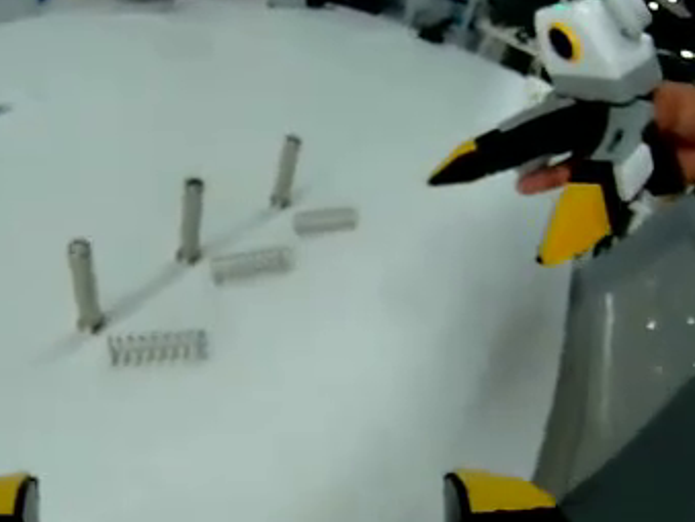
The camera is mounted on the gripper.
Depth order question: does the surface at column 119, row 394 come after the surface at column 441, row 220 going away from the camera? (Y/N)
N.
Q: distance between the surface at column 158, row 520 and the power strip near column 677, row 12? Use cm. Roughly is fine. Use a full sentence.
The camera can't see the power strip from here.
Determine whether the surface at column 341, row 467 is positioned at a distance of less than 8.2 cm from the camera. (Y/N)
N.
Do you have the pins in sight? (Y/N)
Y.
